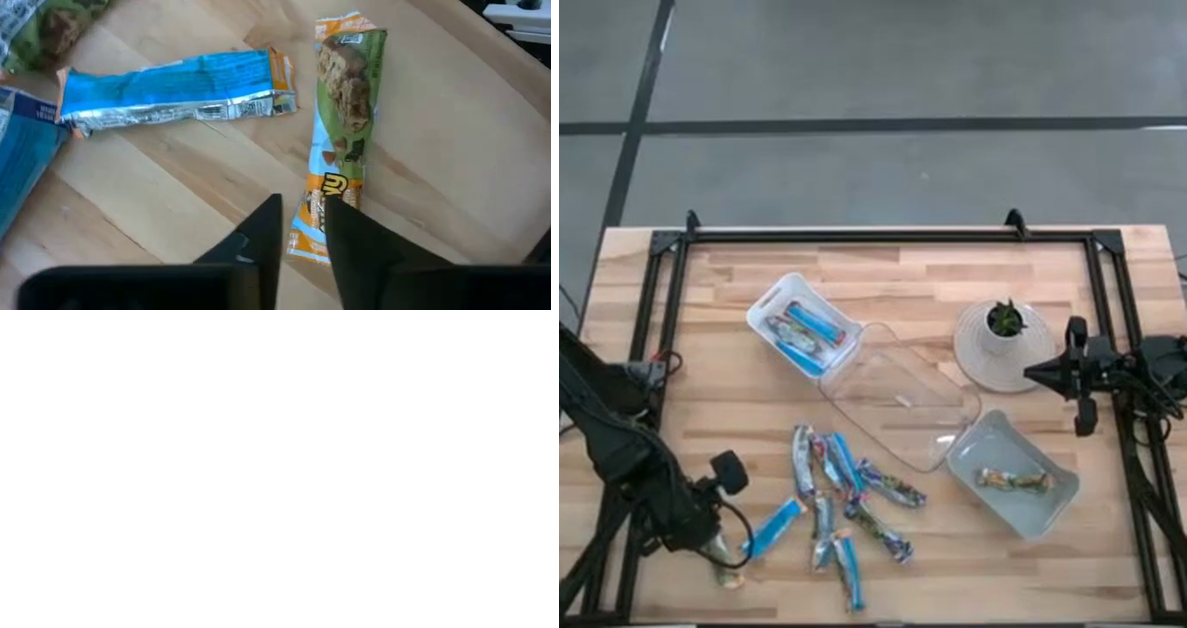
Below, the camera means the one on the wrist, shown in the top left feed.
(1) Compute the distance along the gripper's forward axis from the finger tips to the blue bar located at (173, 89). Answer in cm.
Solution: Around 5.6 cm to go.
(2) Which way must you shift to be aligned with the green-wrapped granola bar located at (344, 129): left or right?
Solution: Right for the green-wrapped granola bar located at (344, 129).
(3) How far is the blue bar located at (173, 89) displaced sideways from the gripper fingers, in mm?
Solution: Best guess: 67 mm left.
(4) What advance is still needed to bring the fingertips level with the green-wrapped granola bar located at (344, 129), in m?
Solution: The green-wrapped granola bar located at (344, 129) is 0.048 m ahead.
